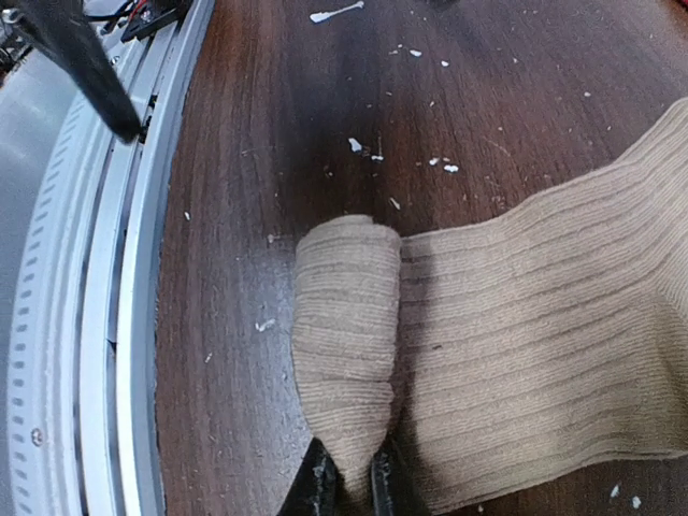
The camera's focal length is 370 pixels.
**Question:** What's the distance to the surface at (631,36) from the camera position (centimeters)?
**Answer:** Its depth is about 11.9 centimeters.

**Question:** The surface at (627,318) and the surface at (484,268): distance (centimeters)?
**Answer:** About 5.0 centimeters.

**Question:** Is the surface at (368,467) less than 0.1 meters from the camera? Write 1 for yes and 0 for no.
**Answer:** 1

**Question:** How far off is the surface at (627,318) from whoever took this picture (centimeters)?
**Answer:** Its depth is about 8.8 centimeters.

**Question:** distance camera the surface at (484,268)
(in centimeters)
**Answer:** Roughly 10.5 centimeters from the viewpoint.

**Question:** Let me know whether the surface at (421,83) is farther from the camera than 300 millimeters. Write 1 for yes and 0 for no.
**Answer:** 0

